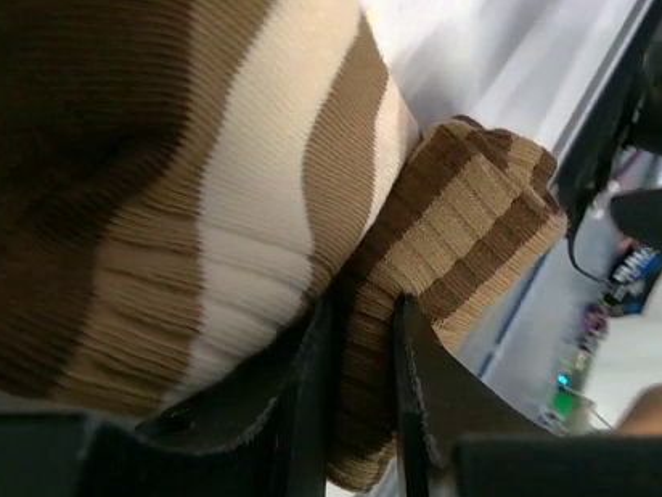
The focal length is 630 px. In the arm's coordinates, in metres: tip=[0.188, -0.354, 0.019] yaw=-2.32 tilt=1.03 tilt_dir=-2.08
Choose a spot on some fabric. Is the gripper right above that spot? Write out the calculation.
Fabric: at (468, 216)
Spot straight below the gripper: (317, 285)
Error right in the image ≈ 0.021 m
Error up in the image ≈ 0.020 m
Image right, in the arm's axes = (cos(yaw), sin(yaw)) = (cos(-2.32), sin(-2.32)) = (-0.681, -0.732)
Image up, in the arm's axes = (-sin(yaw), cos(yaw)) = (0.732, -0.681)
Move = error right * image right + error up * image up = 0.021 * (-0.681, -0.732) + 0.020 * (0.732, -0.681) = (0.000, -0.029) m
Goal = tip + move = (0.188, -0.354) + (0.000, -0.029) = (0.188, -0.383) m
Distance to move = sqrt(0.000^2 + (-0.029)^2) = 0.029 m
Lined up (within 0.02 m)? 0.029 >= 0.02, so no
